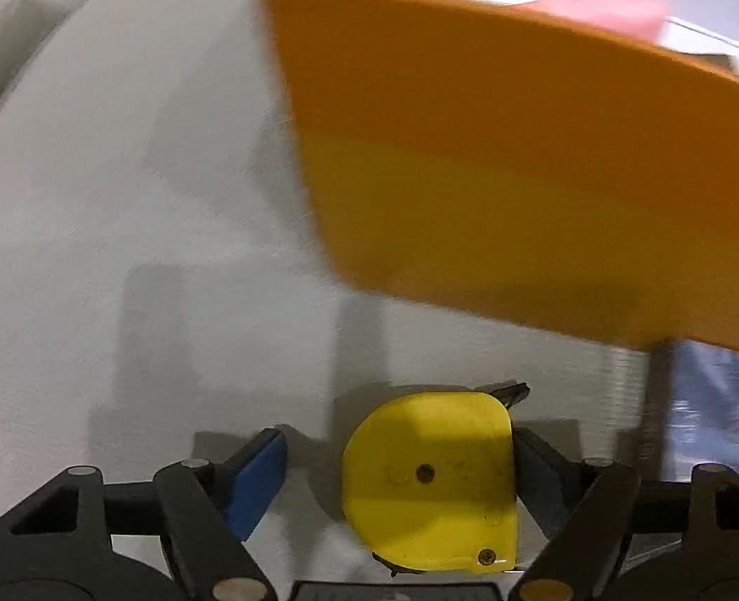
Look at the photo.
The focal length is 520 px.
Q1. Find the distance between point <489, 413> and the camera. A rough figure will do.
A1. 12 cm

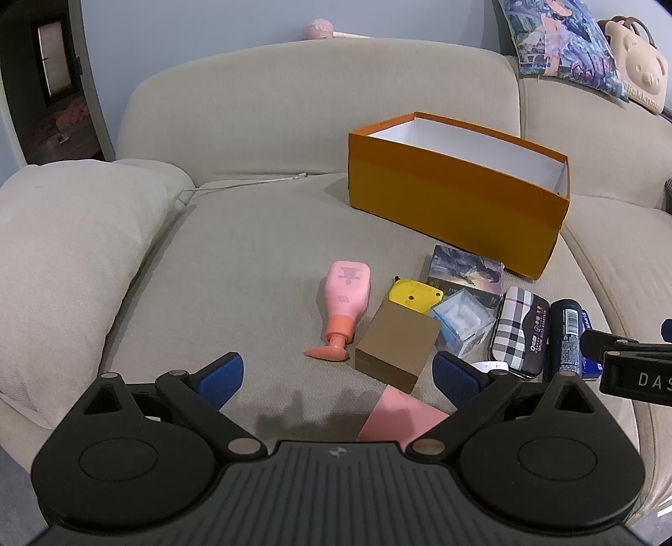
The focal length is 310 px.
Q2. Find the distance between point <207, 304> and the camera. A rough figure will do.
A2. 35 cm

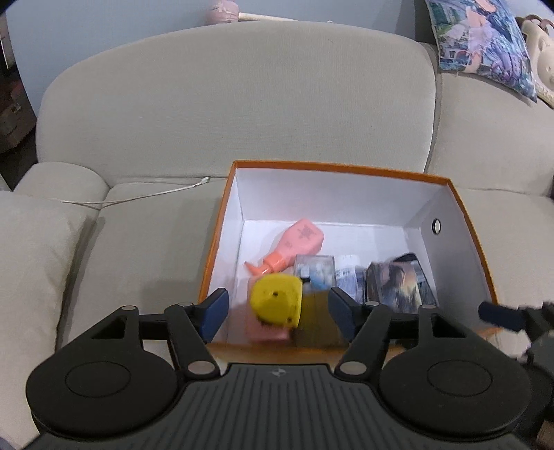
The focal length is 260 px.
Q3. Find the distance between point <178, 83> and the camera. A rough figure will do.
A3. 39 cm

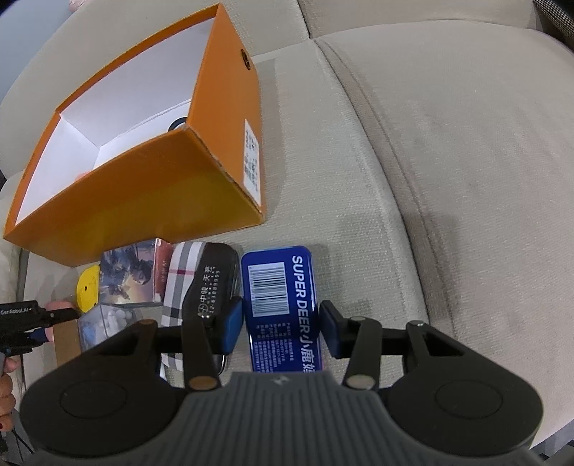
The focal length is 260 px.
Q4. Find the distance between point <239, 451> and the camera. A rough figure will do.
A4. 4 cm

